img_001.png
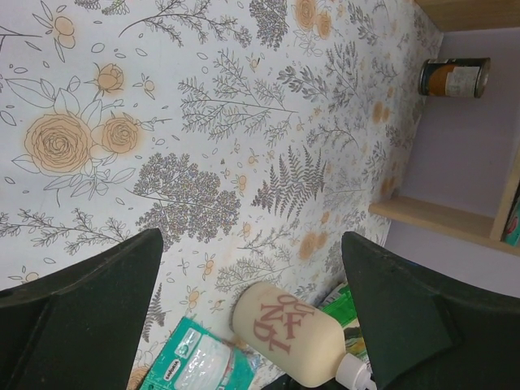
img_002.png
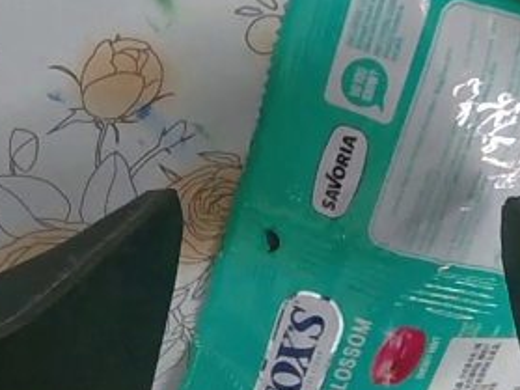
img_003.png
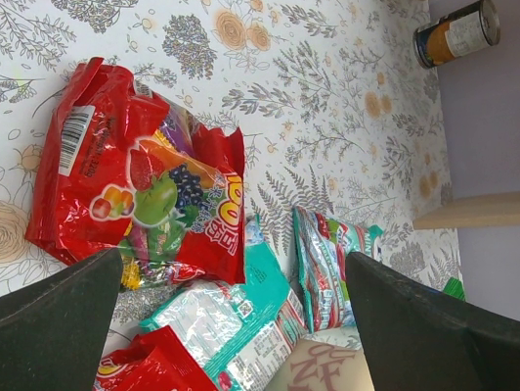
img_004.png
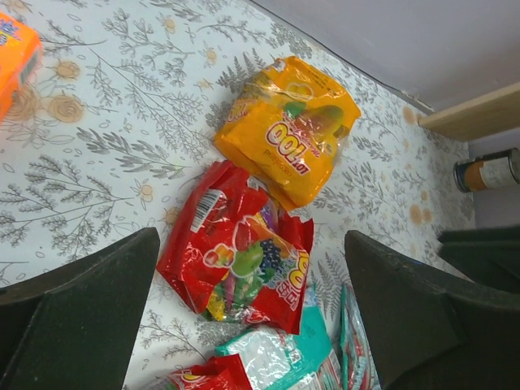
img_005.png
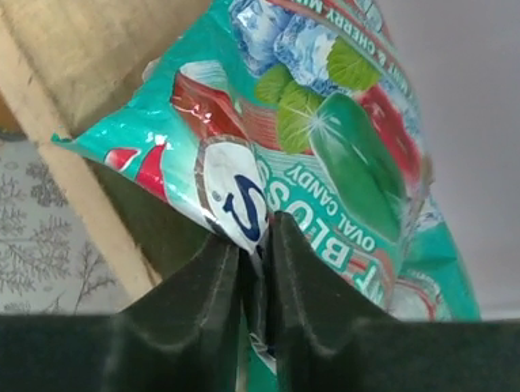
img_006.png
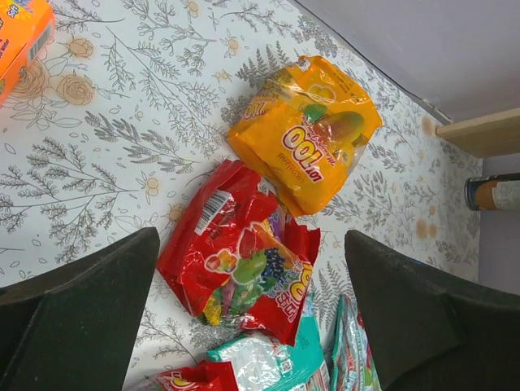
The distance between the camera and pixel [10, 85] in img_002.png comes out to 15.0 centimetres.
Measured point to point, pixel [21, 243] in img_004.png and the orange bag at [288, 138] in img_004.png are 27.0 centimetres apart.
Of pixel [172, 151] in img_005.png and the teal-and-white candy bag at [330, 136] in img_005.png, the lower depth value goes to pixel [172, 151] in img_005.png.
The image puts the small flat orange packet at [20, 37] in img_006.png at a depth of 22.4 centimetres.
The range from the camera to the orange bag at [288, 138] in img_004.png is 35.4 centimetres.
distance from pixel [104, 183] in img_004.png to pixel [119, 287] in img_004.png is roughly 22.1 centimetres
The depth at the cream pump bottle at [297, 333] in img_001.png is 33.3 centimetres.
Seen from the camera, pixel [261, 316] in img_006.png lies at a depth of 32.8 centimetres.
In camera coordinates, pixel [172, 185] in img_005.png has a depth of 11.3 centimetres.
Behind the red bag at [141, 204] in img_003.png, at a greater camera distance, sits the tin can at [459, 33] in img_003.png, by 38.3 centimetres.
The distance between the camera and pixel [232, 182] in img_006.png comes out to 30.5 centimetres.
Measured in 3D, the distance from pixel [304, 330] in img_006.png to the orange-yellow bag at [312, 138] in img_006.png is 21.8 centimetres.
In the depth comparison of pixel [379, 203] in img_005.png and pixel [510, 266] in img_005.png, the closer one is pixel [379, 203] in img_005.png.
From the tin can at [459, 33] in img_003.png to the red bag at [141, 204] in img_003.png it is 60.7 centimetres.
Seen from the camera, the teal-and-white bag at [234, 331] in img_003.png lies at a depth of 32.2 centimetres.
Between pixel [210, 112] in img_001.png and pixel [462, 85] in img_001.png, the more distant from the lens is pixel [462, 85] in img_001.png.
